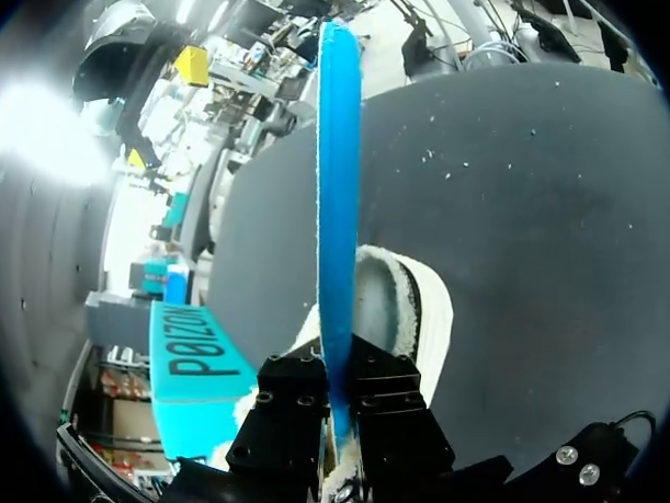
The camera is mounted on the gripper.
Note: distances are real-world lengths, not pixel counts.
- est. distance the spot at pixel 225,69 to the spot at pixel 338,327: 221 cm
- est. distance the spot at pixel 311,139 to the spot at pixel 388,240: 21 cm
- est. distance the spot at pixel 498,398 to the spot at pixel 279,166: 41 cm
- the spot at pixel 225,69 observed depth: 133 cm
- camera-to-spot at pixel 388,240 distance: 18 cm
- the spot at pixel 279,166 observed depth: 37 cm
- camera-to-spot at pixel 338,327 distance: 7 cm
